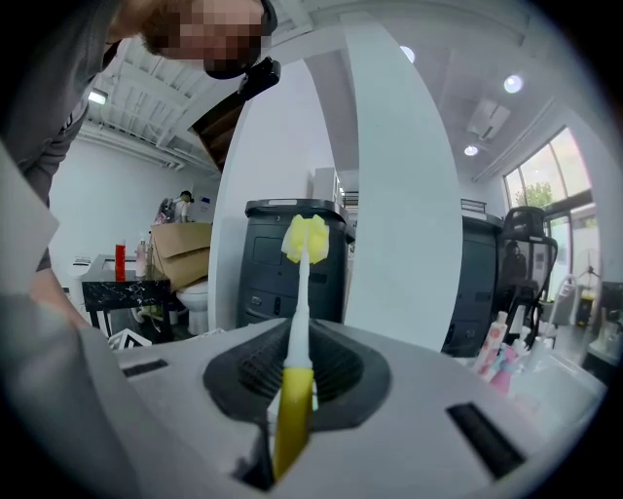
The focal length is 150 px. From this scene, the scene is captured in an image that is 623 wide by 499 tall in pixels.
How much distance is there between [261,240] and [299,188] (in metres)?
1.142

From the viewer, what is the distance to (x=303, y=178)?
1.689 m

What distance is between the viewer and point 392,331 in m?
0.234

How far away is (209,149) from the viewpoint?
181.8 centimetres

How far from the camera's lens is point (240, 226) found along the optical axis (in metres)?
0.926

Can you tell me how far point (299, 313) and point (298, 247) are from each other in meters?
0.075

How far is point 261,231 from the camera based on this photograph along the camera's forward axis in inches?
27.10

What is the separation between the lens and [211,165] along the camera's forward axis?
2536 millimetres

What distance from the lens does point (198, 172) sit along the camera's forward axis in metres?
2.785

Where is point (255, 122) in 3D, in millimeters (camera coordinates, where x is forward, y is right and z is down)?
(874, -365, -950)

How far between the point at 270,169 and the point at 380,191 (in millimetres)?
1107

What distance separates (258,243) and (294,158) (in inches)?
48.13

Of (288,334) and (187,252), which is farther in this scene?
(187,252)

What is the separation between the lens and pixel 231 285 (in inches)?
35.03

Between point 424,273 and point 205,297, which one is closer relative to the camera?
point 424,273

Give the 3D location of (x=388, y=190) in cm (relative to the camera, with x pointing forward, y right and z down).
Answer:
(25.1, 16.4, -11.3)

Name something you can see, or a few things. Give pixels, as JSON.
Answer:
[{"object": "window", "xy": [546, 185]}]

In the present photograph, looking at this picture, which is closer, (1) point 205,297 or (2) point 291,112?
(1) point 205,297
